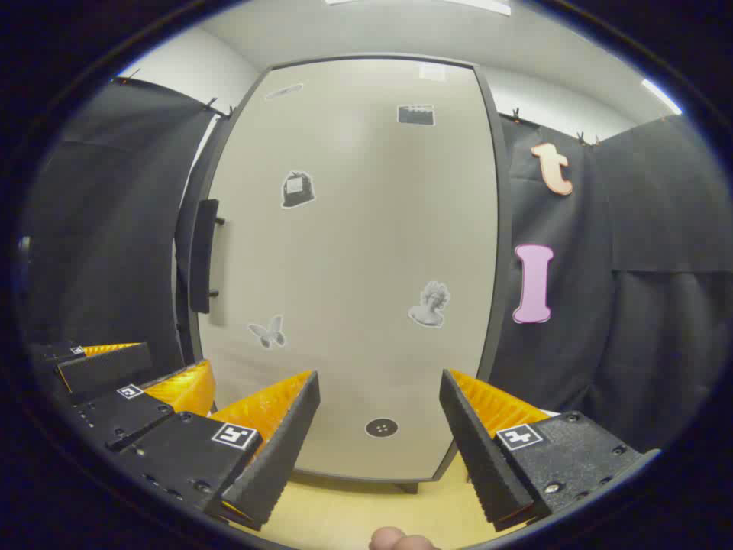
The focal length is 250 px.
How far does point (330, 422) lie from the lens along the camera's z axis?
28.7cm

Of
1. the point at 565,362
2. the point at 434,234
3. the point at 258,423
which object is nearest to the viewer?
the point at 258,423

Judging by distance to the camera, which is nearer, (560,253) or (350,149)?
(350,149)

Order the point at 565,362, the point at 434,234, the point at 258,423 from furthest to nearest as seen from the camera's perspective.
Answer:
the point at 565,362, the point at 434,234, the point at 258,423

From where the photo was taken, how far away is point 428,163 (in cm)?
25.4

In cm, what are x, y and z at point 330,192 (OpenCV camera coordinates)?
(-4.3, -10.9, 26.6)

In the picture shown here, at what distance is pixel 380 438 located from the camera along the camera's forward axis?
0.28 meters

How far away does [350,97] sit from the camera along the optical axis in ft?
0.85

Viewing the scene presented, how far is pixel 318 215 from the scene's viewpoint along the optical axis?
0.27 m

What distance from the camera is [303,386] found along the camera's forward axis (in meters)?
0.12

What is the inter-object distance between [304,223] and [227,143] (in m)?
0.21

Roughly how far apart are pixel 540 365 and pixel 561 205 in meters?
0.70

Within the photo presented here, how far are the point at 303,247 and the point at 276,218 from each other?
0.05 meters

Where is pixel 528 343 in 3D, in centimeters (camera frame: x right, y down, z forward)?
(58.9, 28.1, 71.6)

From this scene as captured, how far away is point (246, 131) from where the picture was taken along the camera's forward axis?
0.27 meters

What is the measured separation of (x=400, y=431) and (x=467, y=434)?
0.872 ft

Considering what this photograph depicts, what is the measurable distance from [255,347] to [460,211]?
315 millimetres

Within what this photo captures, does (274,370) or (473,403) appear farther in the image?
(274,370)

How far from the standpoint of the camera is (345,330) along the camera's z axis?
274 mm

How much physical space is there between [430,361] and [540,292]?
2.297ft

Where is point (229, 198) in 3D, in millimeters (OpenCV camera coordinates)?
(-185, -117, 276)

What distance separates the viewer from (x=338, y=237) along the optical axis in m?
0.27

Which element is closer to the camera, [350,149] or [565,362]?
[350,149]
